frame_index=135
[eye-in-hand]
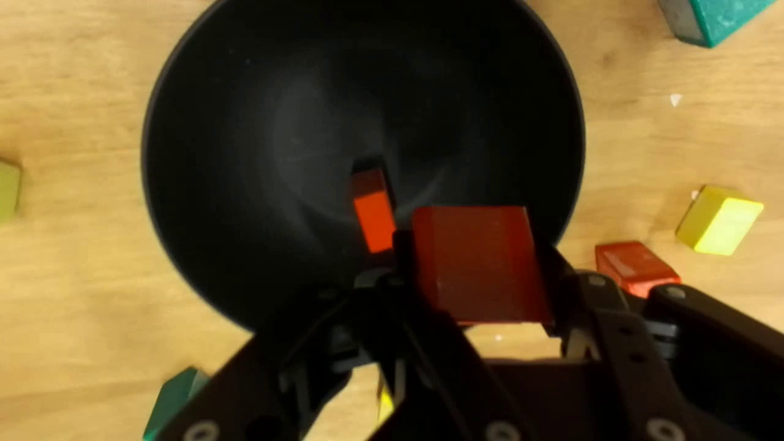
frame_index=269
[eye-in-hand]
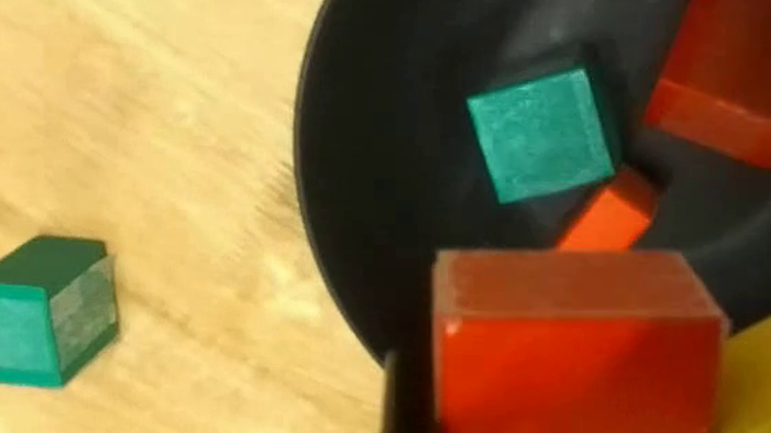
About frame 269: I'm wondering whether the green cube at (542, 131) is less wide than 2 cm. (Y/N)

N

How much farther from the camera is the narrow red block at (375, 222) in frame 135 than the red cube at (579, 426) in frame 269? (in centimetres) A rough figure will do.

10 cm

